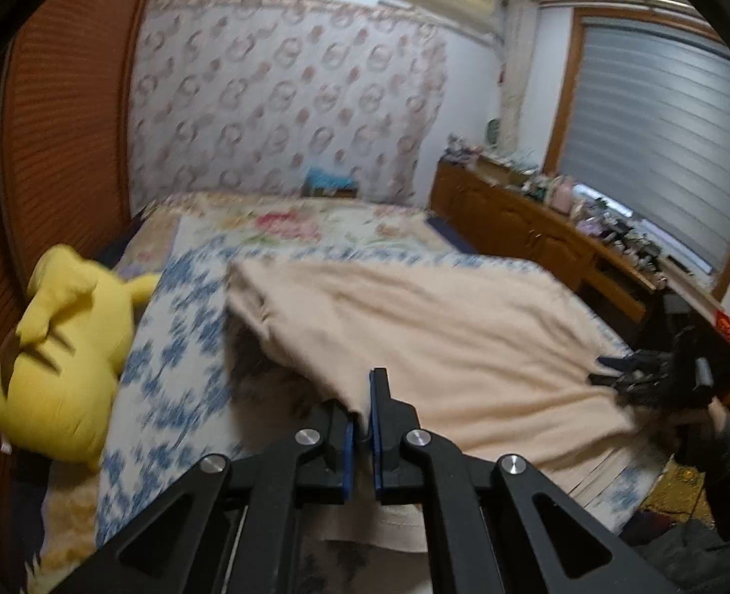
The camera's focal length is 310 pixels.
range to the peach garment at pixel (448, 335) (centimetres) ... 31.1
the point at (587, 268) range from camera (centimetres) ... 119.0
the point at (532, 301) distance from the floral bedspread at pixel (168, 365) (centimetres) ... 46.5
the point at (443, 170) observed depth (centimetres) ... 224.0
